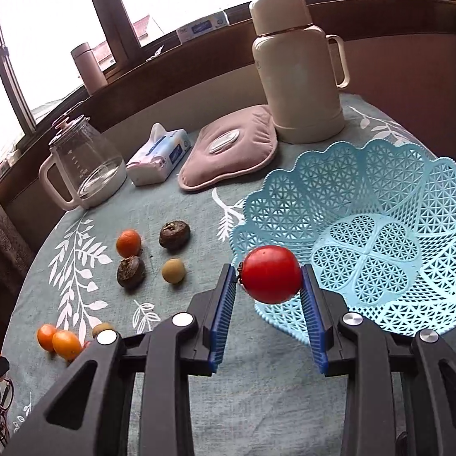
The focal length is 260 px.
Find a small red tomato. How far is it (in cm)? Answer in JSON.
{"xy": [271, 277], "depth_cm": 11.4}
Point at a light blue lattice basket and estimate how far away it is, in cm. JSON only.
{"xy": [391, 227], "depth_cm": 22.7}
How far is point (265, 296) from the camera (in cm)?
11.8
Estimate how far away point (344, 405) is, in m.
0.126
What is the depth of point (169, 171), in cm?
46.2
